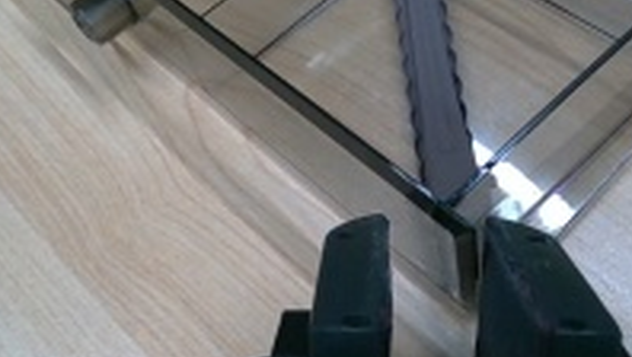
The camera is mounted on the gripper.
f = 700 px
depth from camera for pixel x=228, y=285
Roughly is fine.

131 millimetres

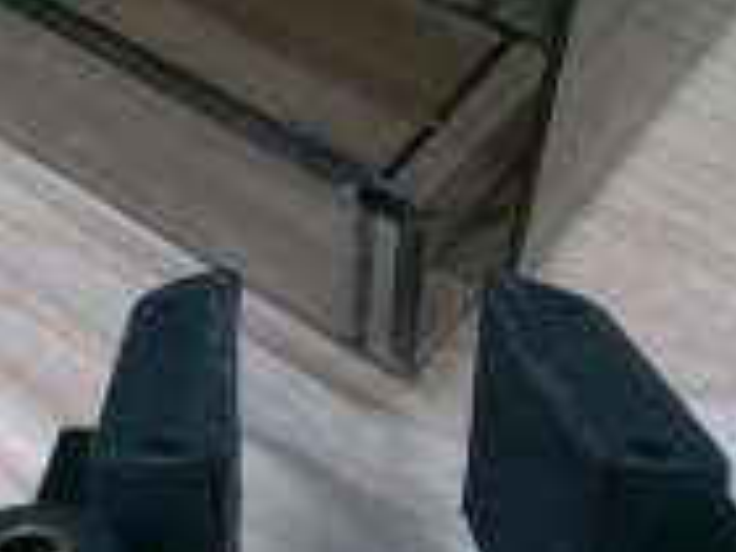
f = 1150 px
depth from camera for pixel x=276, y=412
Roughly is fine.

129 millimetres

